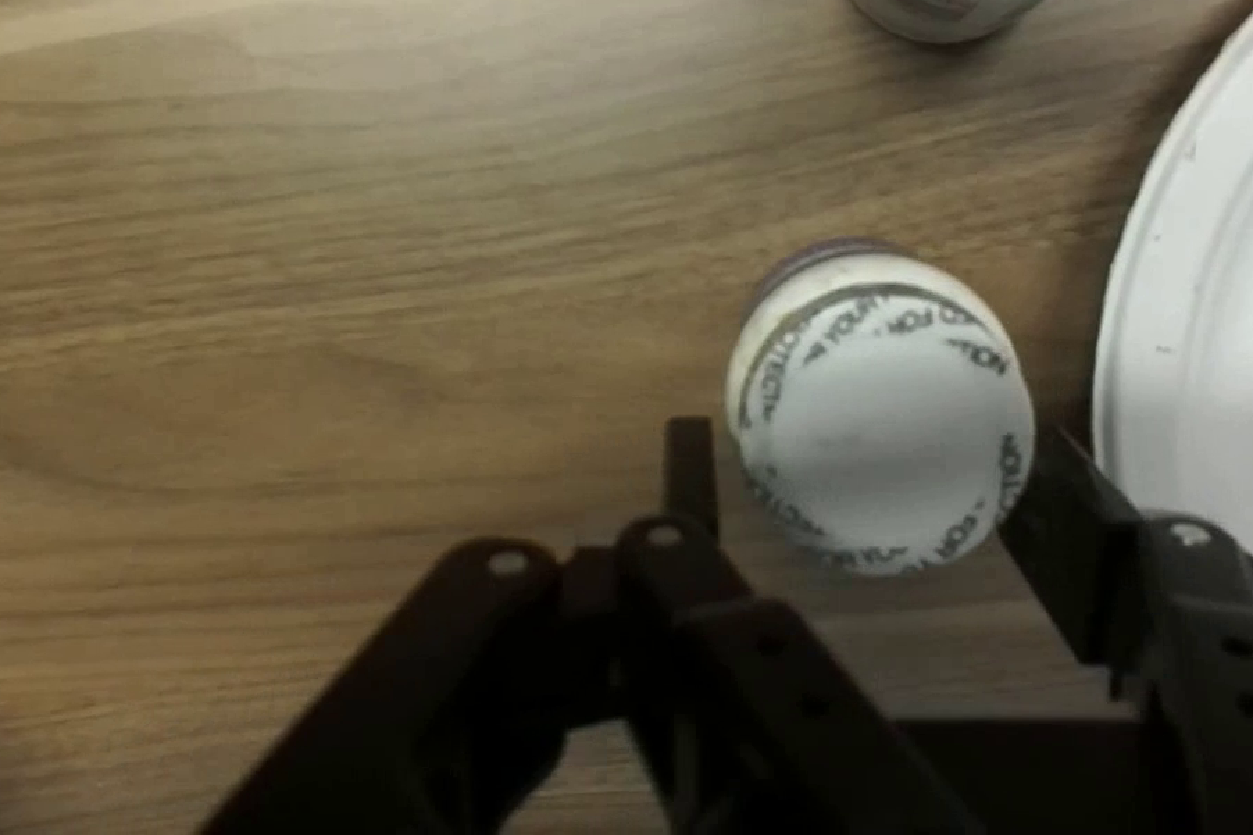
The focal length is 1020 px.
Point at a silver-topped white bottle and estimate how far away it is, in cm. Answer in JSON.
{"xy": [895, 427], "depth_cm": 14.2}
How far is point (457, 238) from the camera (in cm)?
22.4
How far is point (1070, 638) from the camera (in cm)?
14.1
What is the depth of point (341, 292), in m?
0.228
